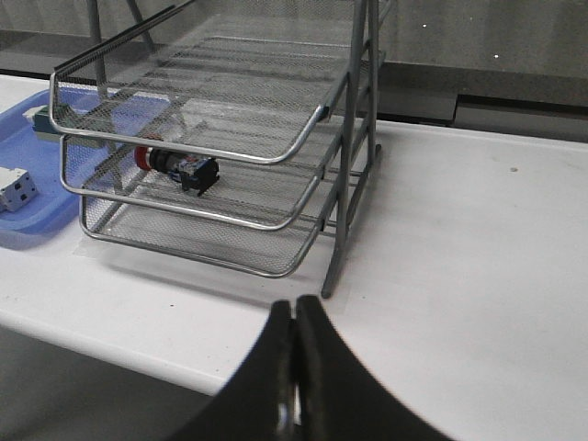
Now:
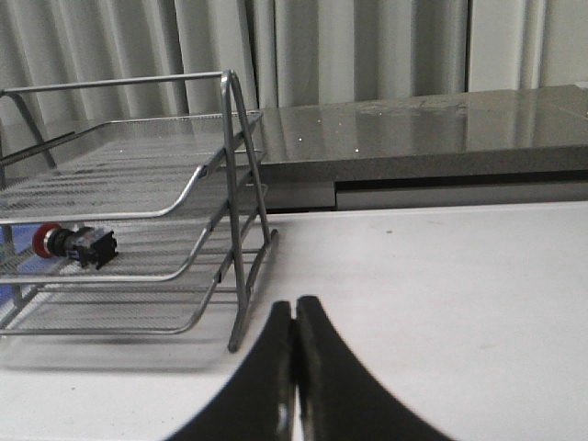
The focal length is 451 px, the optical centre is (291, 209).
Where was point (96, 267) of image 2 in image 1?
[198, 194]
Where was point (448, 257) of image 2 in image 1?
[583, 220]
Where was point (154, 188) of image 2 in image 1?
[264, 115]
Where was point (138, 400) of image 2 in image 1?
[232, 332]
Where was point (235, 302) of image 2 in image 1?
[333, 236]
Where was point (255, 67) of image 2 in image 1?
out of view
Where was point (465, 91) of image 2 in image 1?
out of view
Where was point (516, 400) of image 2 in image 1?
out of view
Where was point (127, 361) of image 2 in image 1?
[221, 284]
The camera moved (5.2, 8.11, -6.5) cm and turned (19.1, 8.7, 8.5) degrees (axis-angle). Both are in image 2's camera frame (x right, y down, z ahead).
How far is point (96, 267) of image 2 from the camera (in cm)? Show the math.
Same point in image 1: (198, 194)
Lens distortion: small
Corrected for the turn = (198, 194) rotated by (-19.1, -8.7, -8.5) degrees = (127, 373)
Shift in y = 373 - 267 = 106 px
Pixels from centre = 373 - 209 = 164 px
Depth = (focal length · move down - pixels from centre · move ahead) / shift = (451 · 8.11 - 164 · (-6.5)) / 106 = (3657.61 - (-1066)) / 106 = 4723.61 / 106 = 44.6 cm
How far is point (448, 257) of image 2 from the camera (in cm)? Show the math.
Same point in image 1: (583, 220)
Lens distortion: small
Corrected for the turn = (583, 220) rotated by (-19.1, -8.7, -8.5) degrees = (514, 331)
Shift in y = 331 - 257 = 74 px
Pixels from centre = 331 - 209 = 122 px
Depth = (focal length · move down - pixels from centre · move ahead) / shift = (451 · 8.11 - 122 · (-6.5)) / 74 = (3657.61 - (-793)) / 74 = 4450.61 / 74 = 60.1 cm
